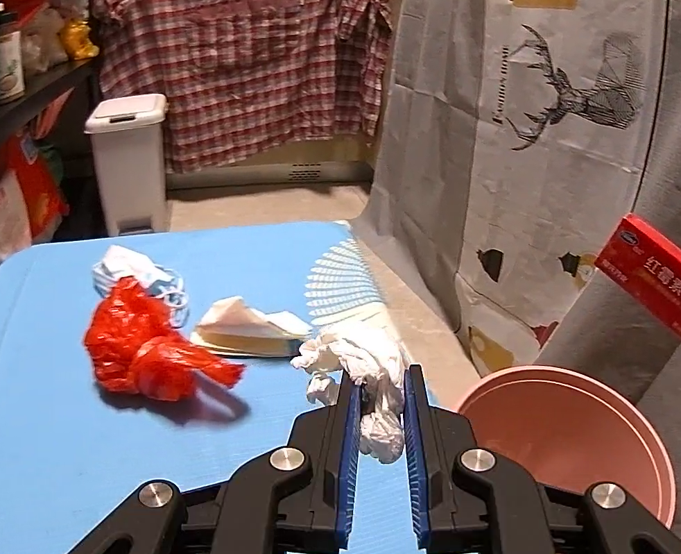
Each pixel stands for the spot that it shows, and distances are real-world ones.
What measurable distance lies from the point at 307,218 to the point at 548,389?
0.918 meters

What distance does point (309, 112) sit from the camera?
1.158 meters

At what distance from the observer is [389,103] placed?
1.085 m

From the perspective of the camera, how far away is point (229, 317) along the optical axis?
339 mm

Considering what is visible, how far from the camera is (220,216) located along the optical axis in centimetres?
118.7

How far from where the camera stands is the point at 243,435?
0.969 ft

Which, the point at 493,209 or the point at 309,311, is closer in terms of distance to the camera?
the point at 309,311

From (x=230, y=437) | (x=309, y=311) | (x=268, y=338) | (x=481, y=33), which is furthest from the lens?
(x=481, y=33)

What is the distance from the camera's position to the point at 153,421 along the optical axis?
0.961 feet

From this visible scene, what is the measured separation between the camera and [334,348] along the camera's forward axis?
0.136m

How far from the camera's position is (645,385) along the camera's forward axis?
0.410 m

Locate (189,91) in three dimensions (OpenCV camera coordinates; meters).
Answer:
(-0.418, -0.493, 1.030)

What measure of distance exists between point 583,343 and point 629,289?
0.290m

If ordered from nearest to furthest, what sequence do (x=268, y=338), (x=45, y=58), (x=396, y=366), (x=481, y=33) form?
1. (x=396, y=366)
2. (x=268, y=338)
3. (x=481, y=33)
4. (x=45, y=58)

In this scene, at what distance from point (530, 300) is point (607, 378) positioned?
207 millimetres

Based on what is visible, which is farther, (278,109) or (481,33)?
(278,109)

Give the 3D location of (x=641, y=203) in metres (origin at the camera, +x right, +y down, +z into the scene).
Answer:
(0.314, -0.077, 0.364)

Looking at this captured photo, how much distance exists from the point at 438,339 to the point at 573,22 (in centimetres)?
63.7

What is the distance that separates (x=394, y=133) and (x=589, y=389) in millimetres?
833

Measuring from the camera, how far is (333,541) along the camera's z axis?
0.207 feet

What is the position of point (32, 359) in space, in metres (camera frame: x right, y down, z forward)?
(-0.288, 0.076, 0.314)

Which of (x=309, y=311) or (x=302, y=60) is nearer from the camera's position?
(x=309, y=311)

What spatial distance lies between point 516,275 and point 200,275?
1.542 feet
